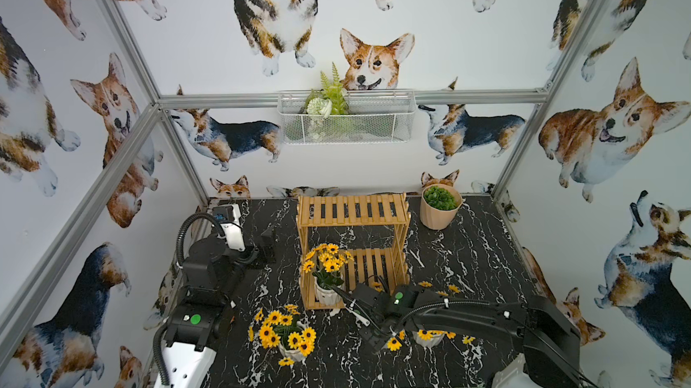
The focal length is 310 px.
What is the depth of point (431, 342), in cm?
83.0
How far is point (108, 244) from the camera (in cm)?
73.5
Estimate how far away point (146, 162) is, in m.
0.895
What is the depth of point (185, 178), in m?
1.141
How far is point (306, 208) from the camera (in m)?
0.827
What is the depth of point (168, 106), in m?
0.952
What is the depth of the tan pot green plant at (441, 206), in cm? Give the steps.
Physical size: about 16.6 cm
Edge pixels: (441, 183), (441, 229)
Size in the image = 229 - 183 = 46 px
Depth = focal length * physical size / size in the image = 310 * 16.6 / 46 = 111.9 cm
